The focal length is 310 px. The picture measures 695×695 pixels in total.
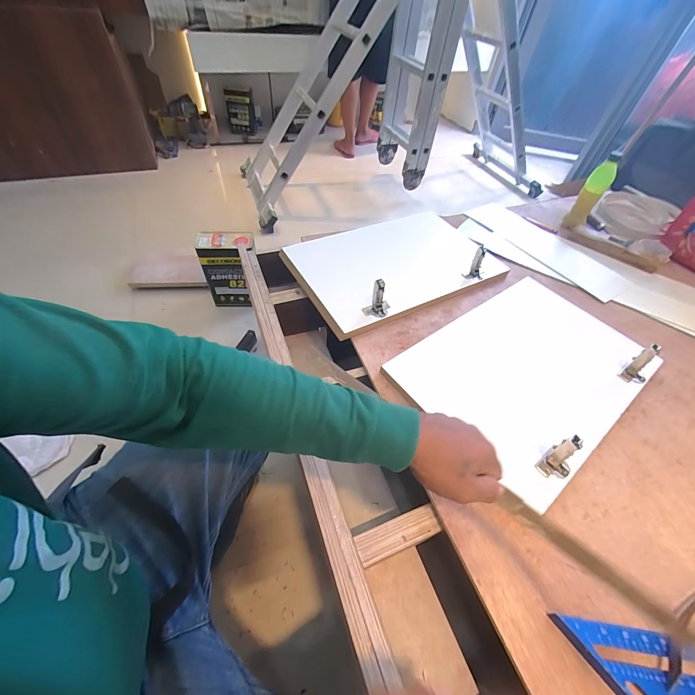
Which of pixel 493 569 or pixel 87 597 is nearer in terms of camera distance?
pixel 87 597

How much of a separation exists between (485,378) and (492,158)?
2020 millimetres

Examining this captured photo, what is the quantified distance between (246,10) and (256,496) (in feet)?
6.43

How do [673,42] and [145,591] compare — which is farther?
[673,42]

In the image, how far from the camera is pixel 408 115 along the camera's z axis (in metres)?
2.17

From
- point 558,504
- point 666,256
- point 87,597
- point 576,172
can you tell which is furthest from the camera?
point 576,172

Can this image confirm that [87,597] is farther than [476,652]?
No

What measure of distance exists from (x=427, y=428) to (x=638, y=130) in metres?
2.14

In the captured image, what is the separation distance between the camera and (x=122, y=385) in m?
0.23

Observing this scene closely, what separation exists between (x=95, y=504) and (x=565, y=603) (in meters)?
0.60

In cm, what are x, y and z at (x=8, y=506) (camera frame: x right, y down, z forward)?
(-21.6, 10.1, 19.8)

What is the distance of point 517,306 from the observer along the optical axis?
27.78 inches

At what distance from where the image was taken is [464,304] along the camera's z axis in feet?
2.42

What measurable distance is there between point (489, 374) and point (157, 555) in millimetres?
588

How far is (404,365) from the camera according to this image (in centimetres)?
58.6

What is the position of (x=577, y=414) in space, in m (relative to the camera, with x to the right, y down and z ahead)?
(0.403, 0.118, 0.543)

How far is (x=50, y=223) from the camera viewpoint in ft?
4.74

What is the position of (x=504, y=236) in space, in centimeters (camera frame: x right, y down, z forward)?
(47.8, -33.9, 94.2)

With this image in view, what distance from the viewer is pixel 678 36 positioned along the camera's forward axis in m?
1.34

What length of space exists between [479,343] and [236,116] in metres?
2.20

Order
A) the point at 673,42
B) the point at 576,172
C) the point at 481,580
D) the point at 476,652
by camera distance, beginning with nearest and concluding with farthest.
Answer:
the point at 481,580 → the point at 476,652 → the point at 673,42 → the point at 576,172

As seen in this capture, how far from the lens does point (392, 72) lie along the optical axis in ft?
4.60

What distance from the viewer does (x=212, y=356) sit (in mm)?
288
